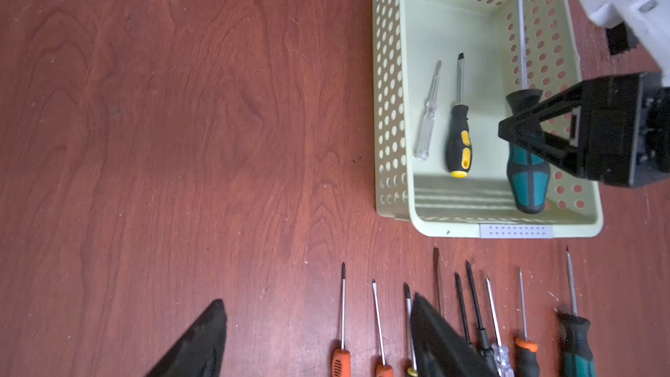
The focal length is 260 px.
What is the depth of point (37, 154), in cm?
23.2
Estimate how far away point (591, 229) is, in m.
0.246
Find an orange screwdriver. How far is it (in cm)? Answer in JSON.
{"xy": [340, 359], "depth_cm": 24.3}
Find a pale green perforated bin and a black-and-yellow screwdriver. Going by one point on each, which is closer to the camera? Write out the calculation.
Pale green perforated bin: at (444, 10), depth ≈ 36.2 cm
Black-and-yellow screwdriver: at (459, 142), depth ≈ 30.4 cm
Compare the depths: 30.4 < 36.2
Answer: black-and-yellow screwdriver
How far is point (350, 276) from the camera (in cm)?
27.1
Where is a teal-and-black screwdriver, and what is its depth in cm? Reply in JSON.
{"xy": [527, 171], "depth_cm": 23.9}
